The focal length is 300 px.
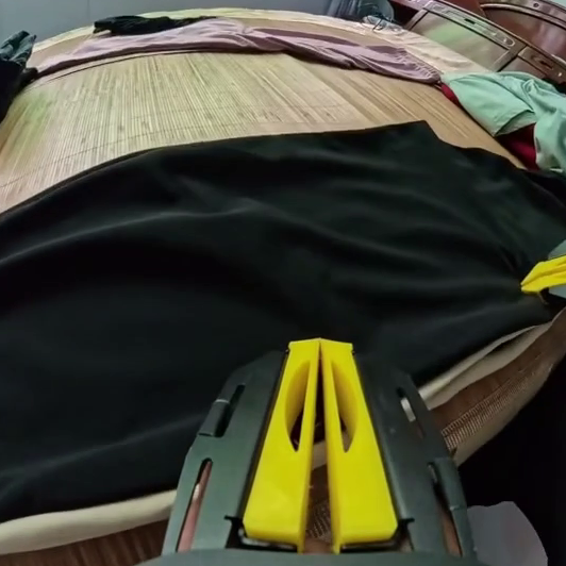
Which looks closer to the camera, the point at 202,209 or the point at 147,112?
the point at 202,209

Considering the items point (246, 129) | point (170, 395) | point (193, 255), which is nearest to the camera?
point (170, 395)

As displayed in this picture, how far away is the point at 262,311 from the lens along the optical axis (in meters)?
0.20

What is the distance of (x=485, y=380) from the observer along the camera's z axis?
200mm

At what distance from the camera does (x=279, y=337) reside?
0.619ft

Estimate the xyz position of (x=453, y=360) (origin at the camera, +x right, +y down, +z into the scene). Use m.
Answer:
(0.120, 0.050, 0.184)

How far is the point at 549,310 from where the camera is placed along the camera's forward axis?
23.1cm

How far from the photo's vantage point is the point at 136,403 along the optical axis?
0.15m

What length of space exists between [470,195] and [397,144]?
118mm

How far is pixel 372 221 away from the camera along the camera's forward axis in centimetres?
27.2

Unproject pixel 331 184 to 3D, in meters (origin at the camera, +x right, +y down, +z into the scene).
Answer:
(0.046, -0.100, 0.296)

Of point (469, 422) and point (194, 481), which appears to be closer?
point (194, 481)

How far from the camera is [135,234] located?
0.22 metres

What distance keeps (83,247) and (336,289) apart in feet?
0.64

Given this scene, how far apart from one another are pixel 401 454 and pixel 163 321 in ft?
0.53

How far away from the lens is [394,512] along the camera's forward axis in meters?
0.05

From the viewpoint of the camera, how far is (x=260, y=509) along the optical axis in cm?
5.6

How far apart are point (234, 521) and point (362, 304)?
18.0 centimetres

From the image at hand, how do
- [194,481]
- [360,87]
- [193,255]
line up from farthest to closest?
[360,87], [193,255], [194,481]

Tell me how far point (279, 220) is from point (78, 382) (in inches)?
7.37

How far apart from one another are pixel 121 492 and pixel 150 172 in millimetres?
259

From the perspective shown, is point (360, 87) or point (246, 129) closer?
point (246, 129)

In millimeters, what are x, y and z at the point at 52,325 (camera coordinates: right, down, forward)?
(-160, 19, 174)
